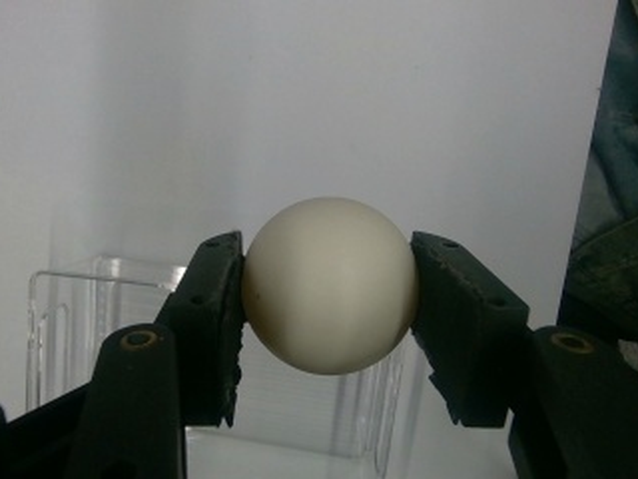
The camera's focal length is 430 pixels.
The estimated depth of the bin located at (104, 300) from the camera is 370 millimeters.
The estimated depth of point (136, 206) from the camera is 356 millimeters.
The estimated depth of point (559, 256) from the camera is 344 millimeters.
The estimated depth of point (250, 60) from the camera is 333 millimeters.
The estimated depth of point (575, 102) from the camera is 327 millimeters.
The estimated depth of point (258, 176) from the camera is 347 millimeters.
